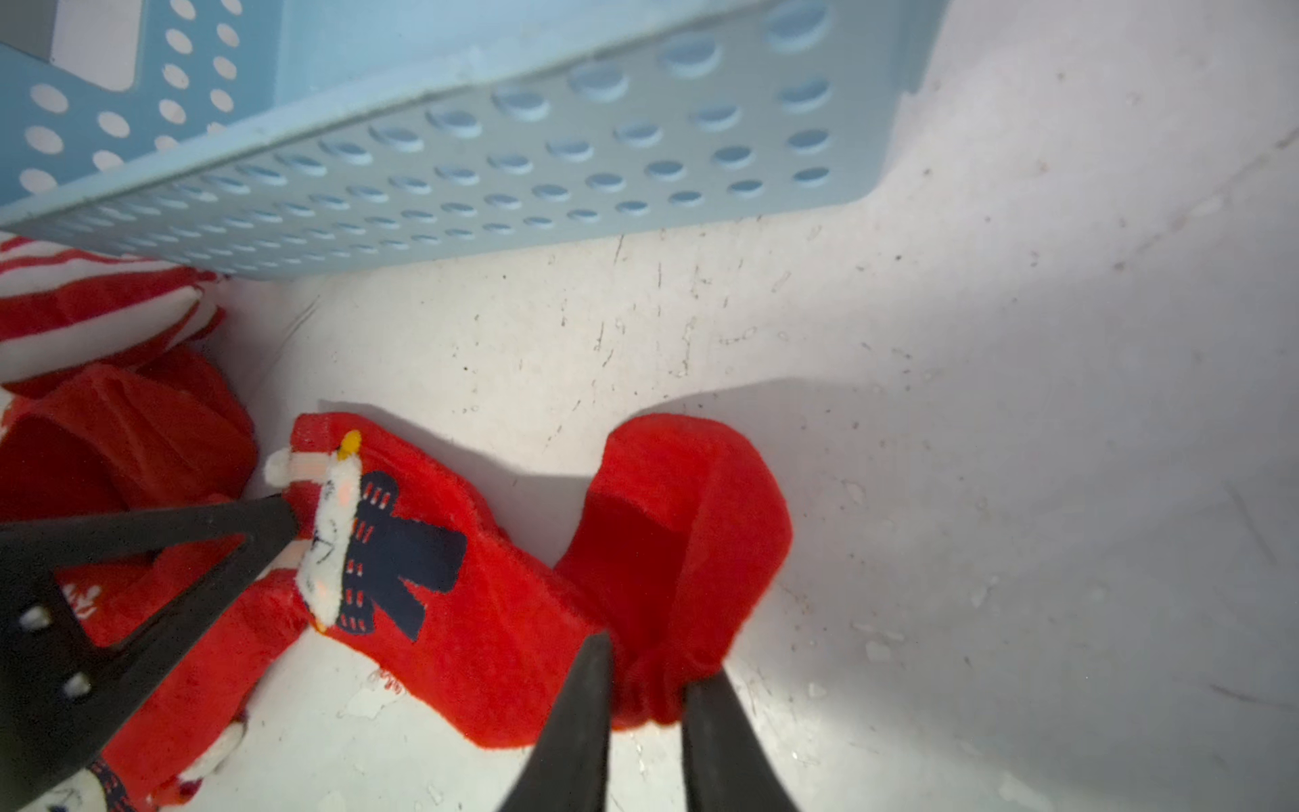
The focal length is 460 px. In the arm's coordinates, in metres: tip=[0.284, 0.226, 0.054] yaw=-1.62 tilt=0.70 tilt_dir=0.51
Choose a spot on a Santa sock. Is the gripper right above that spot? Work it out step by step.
Santa sock: at (417, 584)
Where the gripper would land: (644, 657)
Gap right in the image ≈ -0.098 m
Gap up in the image ≈ -0.004 m
Image right, in the arm's axes = (cos(yaw), sin(yaw)) = (cos(-1.62), sin(-1.62)) = (-0.049, -0.999)
Image up, in the arm's axes = (-sin(yaw), cos(yaw)) = (0.999, -0.049)
Move = gap right × image right + gap up × image up = -0.098 × (-0.049, -0.999) + (-0.004) × (0.999, -0.049) = (0.001, 0.098) m
Goal = tip + move = (0.284, 0.226) + (0.001, 0.098) = (0.285, 0.324) m
Distance to move = √(0.001² + 0.098²) = 0.098 m
Lined up (within 0.02 m)? 0.098 ≥ 0.02, so no
